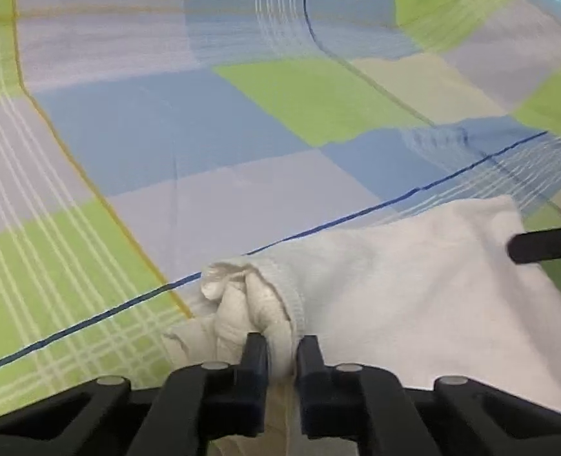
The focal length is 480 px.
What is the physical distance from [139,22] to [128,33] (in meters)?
0.018

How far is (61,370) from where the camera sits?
0.193m

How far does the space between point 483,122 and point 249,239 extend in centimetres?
38.5

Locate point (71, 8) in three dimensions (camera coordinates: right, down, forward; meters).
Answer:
(-0.186, -0.195, 0.368)

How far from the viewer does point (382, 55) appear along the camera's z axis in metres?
0.619

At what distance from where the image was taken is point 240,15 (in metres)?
0.512

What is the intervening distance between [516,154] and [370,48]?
0.253 m

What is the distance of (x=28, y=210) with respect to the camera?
25.7 cm

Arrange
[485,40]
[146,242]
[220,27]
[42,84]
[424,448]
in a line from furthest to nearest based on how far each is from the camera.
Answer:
[485,40], [220,27], [42,84], [146,242], [424,448]

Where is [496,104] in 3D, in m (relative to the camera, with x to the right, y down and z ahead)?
(0.296, -0.170, 0.600)

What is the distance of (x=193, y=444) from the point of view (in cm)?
7.2

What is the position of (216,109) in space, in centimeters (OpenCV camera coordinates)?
(-5.4, -9.9, 39.4)

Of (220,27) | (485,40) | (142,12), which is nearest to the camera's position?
(142,12)

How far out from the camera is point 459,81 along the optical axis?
2.032 feet

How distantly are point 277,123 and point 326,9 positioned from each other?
29.1cm

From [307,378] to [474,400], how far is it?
0.127 ft

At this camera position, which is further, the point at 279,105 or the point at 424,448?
the point at 279,105

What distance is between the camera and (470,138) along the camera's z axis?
0.485 meters

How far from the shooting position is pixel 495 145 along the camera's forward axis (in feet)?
1.618

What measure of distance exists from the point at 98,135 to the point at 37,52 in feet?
0.393

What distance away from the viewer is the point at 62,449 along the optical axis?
6.6 cm

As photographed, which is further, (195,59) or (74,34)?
(195,59)
